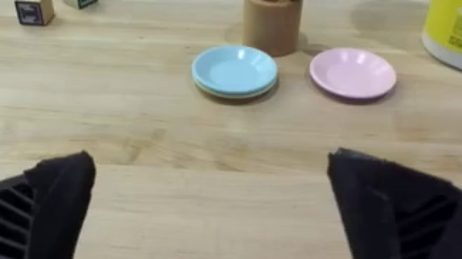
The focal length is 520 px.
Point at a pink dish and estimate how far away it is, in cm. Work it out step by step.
Location: (351, 73)
Endpoints: (310, 74), (394, 74)
Span in pixels = 394 - 310 = 84 px
Physical span: about 7.7 cm
Distance = focal length * physical span / span in pixels = 520 * 7.7 / 84 = 47.7 cm
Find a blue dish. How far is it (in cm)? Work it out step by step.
Location: (235, 69)
Endpoints: (192, 71), (276, 71)
Span in pixels = 276 - 192 = 84 px
Physical span: about 7.7 cm
Distance = focal length * physical span / span in pixels = 520 * 7.7 / 84 = 47.7 cm
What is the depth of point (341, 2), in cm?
61.5
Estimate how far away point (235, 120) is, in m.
0.45
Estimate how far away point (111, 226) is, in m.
0.36
